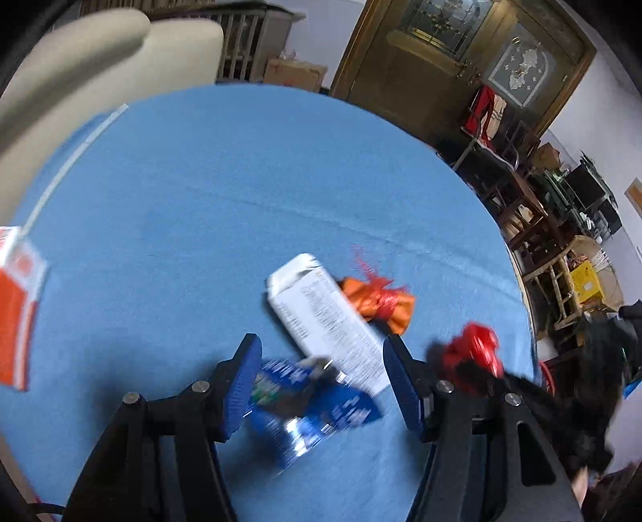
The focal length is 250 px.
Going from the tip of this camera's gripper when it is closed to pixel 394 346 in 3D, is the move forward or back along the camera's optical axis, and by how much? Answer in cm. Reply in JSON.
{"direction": "back", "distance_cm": 3.5}

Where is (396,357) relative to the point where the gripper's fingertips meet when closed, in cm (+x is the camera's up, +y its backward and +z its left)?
(0.2, 4.0, -3.0)

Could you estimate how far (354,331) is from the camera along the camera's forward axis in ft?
0.551

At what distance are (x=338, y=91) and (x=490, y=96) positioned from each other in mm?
1500

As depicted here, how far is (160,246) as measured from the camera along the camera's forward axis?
18.3 centimetres

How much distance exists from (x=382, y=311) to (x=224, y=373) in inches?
5.54

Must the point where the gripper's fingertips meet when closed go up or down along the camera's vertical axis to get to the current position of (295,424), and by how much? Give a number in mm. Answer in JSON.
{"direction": "down", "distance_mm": 62}

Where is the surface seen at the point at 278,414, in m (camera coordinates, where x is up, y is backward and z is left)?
(-0.088, -0.137, 0.027)

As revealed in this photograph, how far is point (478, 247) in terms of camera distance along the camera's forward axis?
0.334 metres

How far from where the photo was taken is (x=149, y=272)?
16.9 centimetres

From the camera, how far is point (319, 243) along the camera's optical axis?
9.29 inches

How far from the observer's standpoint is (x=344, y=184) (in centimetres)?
29.9

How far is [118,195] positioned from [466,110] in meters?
2.708

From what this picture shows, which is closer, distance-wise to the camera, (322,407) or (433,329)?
(322,407)

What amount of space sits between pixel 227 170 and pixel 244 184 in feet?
0.106

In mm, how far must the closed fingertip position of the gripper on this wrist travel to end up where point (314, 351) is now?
38

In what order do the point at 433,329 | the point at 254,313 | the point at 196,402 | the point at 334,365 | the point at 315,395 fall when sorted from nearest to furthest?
the point at 196,402 < the point at 315,395 < the point at 334,365 < the point at 254,313 < the point at 433,329

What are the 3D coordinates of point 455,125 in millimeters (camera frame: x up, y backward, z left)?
(1545, -1917, -1396)

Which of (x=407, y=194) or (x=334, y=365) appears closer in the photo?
(x=334, y=365)

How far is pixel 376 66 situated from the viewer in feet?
5.384

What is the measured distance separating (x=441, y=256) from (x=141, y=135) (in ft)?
1.497

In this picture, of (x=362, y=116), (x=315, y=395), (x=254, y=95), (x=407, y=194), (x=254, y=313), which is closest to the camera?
(x=315, y=395)

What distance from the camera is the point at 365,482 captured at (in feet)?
0.445

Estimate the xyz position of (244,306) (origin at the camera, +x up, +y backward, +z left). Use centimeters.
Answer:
(-2.4, -18.2, 5.8)

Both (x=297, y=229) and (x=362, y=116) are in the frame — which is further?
(x=362, y=116)

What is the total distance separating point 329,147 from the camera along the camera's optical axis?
338mm

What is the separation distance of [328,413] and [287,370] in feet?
0.127
